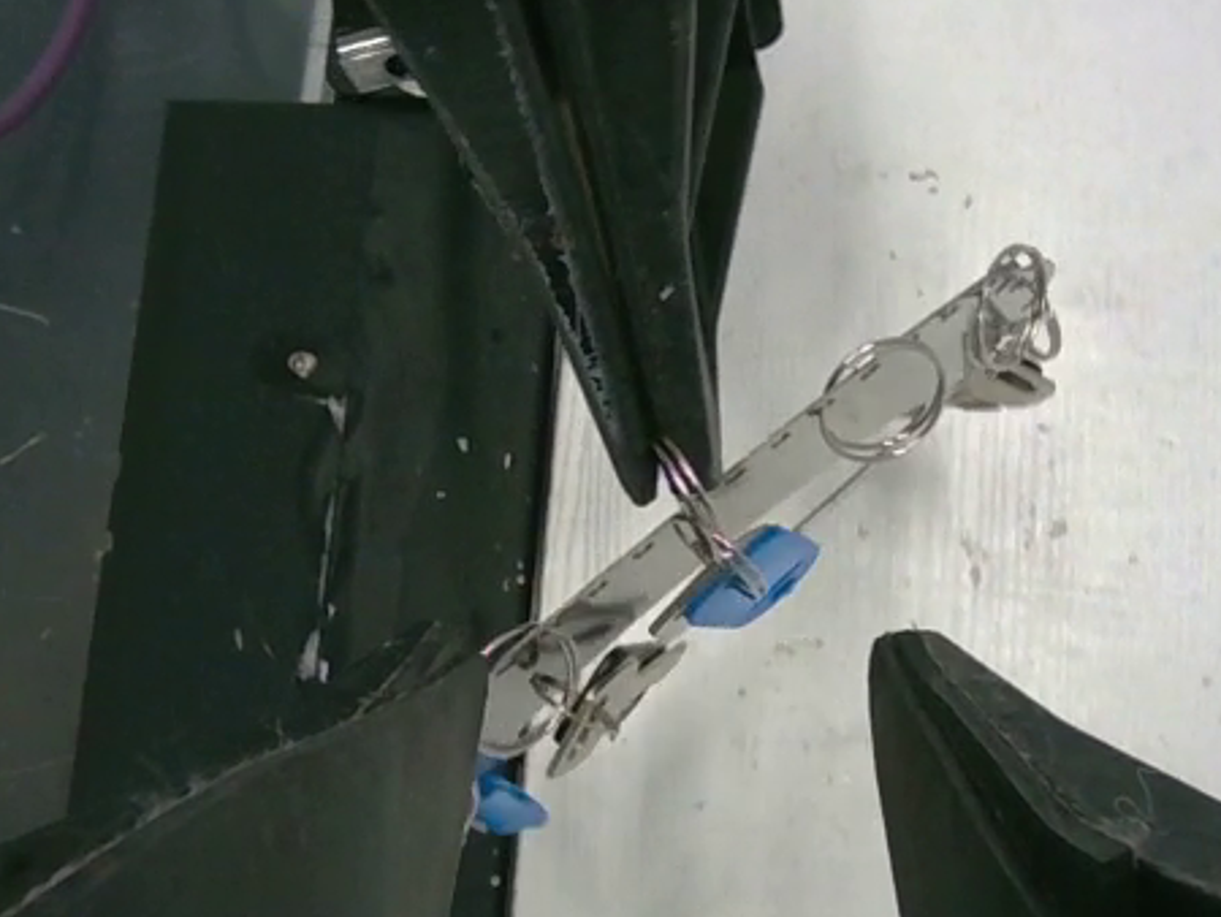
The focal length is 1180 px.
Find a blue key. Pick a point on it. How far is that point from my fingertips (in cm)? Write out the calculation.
Where the fingertips would meet: pixel (670, 652), depth ≈ 14.9 cm
Blue key: pixel (777, 549), depth ≈ 18.9 cm
Ahead = object depth - fingertip depth = 18.9 - 14.9 = 4.0 cm
Right of the fingertips ≈ 1.6 cm
Down from the fingertips ≈ -1.2 cm
Distance = √(ahead² + right² + down²) = √(4.0² + 1.6² + (-1.2)²) = 4.5 cm
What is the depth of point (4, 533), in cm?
36.8
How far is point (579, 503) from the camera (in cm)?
35.9
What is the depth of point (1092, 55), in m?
0.371
